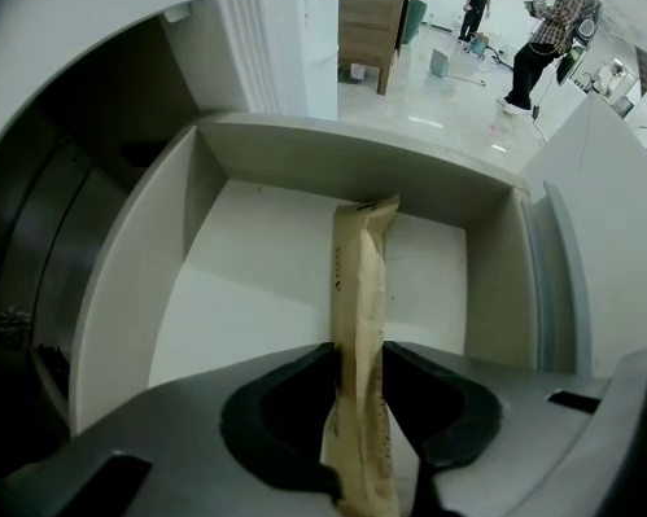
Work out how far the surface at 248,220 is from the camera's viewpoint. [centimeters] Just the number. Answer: 14.4
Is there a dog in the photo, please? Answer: No, there is no dog in view.
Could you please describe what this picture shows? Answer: A gripper with black fingers holds a brown paper packet over an open, pale drawer, with people standing on a shiny floor in the background.
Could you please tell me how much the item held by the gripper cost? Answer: Sorry, the photo can't show that.
